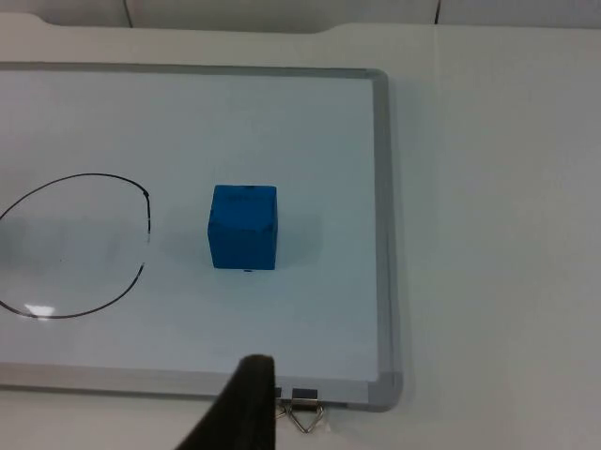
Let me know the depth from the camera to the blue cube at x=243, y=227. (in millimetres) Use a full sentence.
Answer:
The camera is separated from the blue cube at x=243, y=227 by 426 mm.
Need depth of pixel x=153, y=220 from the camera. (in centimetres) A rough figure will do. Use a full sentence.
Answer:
The range from the camera to pixel x=153, y=220 is 50 cm.
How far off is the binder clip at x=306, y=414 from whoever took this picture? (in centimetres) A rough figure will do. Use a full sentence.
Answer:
The camera is separated from the binder clip at x=306, y=414 by 39 cm.
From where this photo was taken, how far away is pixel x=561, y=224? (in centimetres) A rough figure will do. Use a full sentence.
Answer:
Pixel x=561, y=224 appears at a camera distance of 49 cm.
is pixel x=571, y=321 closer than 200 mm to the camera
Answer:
No.
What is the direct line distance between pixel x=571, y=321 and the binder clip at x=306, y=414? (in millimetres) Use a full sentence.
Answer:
Between pixel x=571, y=321 and the binder clip at x=306, y=414, the distance is 211 mm.
